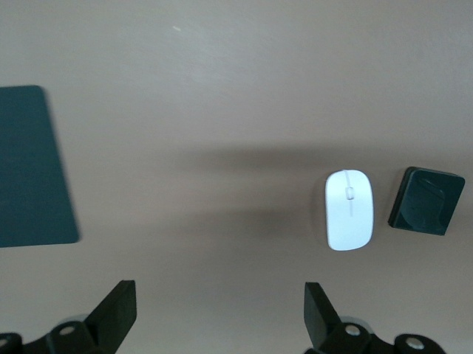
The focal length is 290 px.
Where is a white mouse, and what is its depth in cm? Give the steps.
Position in the image: (349, 195)
Edges: (326, 211), (372, 208)
Apparent span = √((372 − 326)² + (211 − 208)²) = 46 px
Real span ≈ 5.9 cm
Depth = focal length × real span ÷ apparent span = 290 × 5.9 ÷ 46 = 37.2 cm
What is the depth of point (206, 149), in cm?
36.2
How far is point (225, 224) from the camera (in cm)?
39.3
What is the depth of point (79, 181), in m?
0.372
